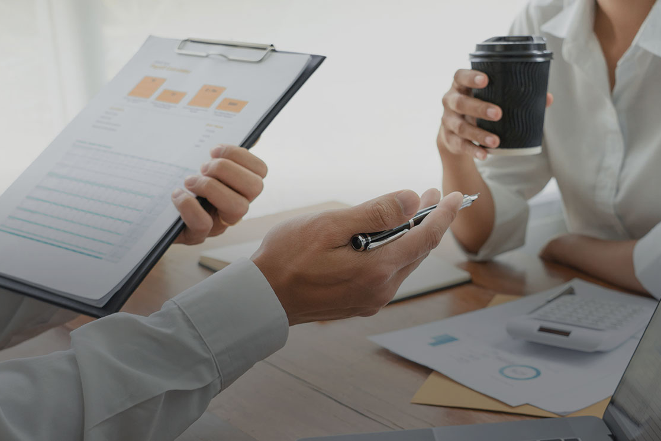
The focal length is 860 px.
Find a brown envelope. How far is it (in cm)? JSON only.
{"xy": [481, 401], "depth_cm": 73.3}
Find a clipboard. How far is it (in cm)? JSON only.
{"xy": [179, 225], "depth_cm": 82.4}
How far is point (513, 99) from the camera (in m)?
0.897
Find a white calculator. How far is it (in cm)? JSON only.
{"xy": [583, 319], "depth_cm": 86.2}
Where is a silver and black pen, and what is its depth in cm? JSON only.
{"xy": [399, 229], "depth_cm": 69.9}
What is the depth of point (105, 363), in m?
0.592
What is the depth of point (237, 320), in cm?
63.5
